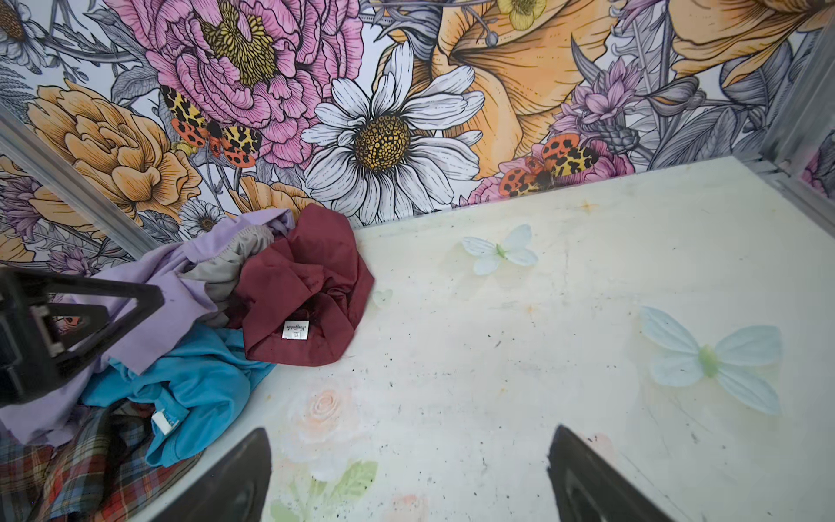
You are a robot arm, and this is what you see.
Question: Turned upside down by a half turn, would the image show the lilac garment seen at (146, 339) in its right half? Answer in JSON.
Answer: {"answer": "yes"}

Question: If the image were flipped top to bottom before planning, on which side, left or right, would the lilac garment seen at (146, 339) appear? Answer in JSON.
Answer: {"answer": "left"}

